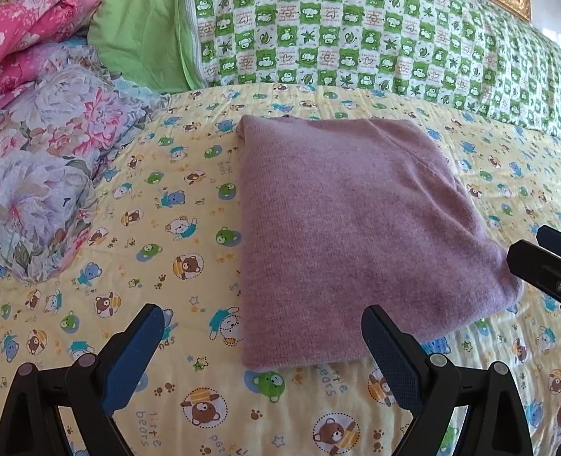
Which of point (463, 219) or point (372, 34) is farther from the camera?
point (372, 34)

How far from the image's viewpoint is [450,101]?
43.7 cm

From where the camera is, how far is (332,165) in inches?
8.47

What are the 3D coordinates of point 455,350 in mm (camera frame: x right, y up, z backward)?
(151, -101, -159)

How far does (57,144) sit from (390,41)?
61.0 centimetres

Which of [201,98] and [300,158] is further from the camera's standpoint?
[201,98]

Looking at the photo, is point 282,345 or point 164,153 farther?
point 164,153

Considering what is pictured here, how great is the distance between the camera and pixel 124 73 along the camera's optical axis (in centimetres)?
41.1

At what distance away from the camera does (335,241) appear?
0.567ft

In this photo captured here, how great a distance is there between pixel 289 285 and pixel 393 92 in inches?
19.77

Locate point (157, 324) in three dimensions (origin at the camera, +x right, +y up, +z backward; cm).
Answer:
(-5.4, -4.3, -9.7)

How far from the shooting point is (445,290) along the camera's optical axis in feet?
0.496

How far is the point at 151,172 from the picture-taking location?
0.333 m

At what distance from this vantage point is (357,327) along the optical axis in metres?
0.150

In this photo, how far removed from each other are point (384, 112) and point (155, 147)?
398 mm

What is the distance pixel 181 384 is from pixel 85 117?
437mm

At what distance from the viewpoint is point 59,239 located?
9.64 inches

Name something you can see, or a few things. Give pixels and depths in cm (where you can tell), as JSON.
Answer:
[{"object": "purple knit sweater", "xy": [350, 229], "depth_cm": 17.9}, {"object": "yellow sheet", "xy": [184, 278], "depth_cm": 21.9}, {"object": "green checked pillow", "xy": [371, 36], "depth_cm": 36.6}, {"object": "pink flowered quilt", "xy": [0, 47]}]
